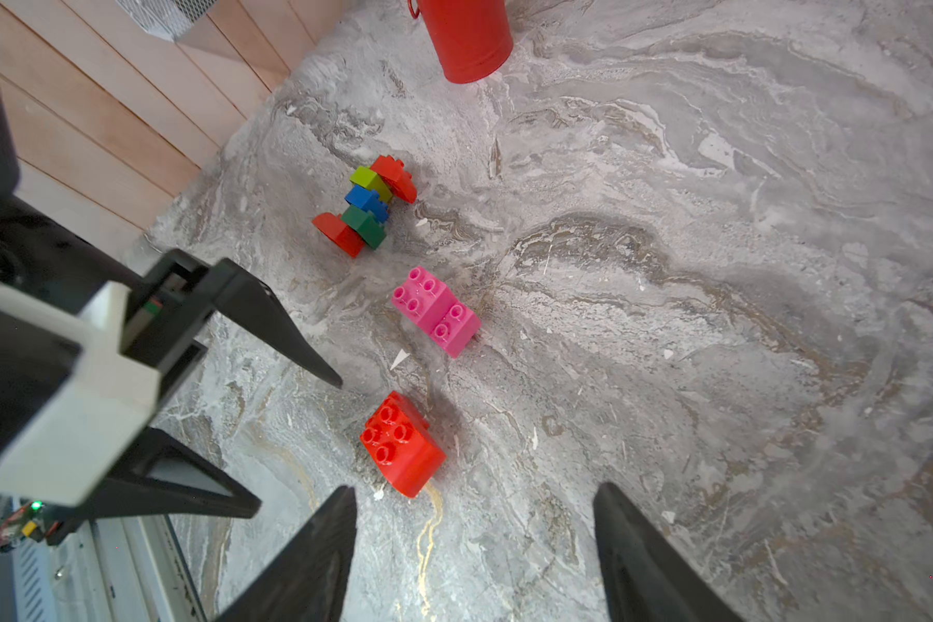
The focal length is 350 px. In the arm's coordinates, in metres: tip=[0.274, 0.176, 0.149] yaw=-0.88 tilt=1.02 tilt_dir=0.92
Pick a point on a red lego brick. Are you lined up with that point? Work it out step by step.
Red lego brick: at (395, 437)
Spot straight below the gripper: (557, 512)
Gap right in the image ~ -0.090 m
Gap up in the image ~ 0.037 m
Image right, in the arm's axes = (cos(yaw), sin(yaw)) = (cos(-0.88), sin(-0.88)) = (0.637, -0.771)
Image up, in the arm's axes = (-sin(yaw), cos(yaw)) = (0.771, 0.637)
Move = gap right * image right + gap up * image up = -0.090 * (0.637, -0.771) + 0.037 * (0.771, 0.637) = (-0.029, 0.093) m
New position = tip + move = (0.274, 0.176) + (-0.029, 0.093) = (0.245, 0.269) m
Distance to move = sqrt((-0.029)**2 + 0.093**2) = 0.097 m
Lined up (within 0.02 m)? 0.097 >= 0.02, so no
